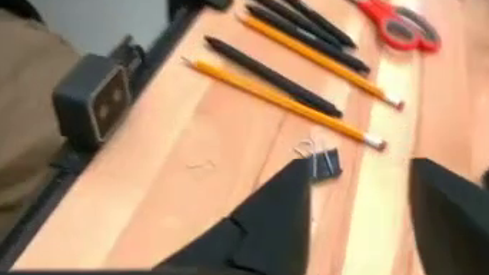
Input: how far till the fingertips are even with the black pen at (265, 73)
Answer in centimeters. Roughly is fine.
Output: around 29 cm
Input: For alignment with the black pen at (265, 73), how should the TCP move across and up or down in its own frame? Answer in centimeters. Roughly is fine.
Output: 5 cm left / 7 cm down
